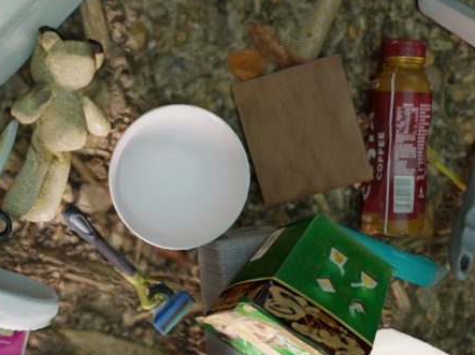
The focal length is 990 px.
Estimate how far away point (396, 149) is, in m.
0.869
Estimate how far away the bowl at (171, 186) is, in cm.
83.0
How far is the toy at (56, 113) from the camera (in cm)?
79.7
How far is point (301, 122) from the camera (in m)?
0.860
